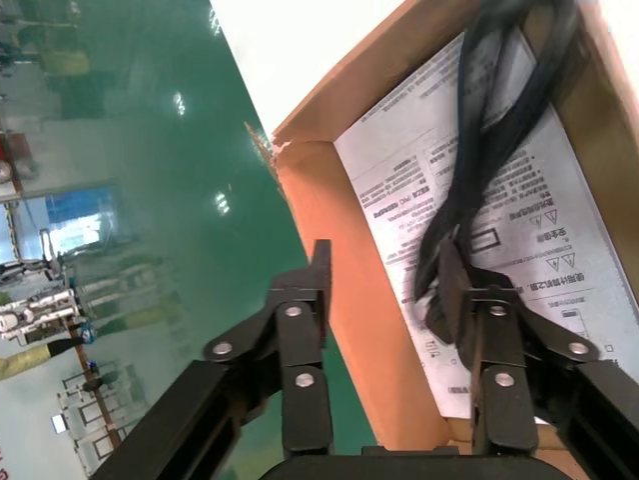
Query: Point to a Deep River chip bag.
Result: The camera can't see the Deep River chip bag from here.
Query: Where in the image do you see a printed white leaflet, and how far from the camera (in centimetres)?
Result: 546,240, 20.4 cm
Query: Let me know the depth of the surface at 589,313. Tell me briefly.
Result: Maybe 19.6 cm.
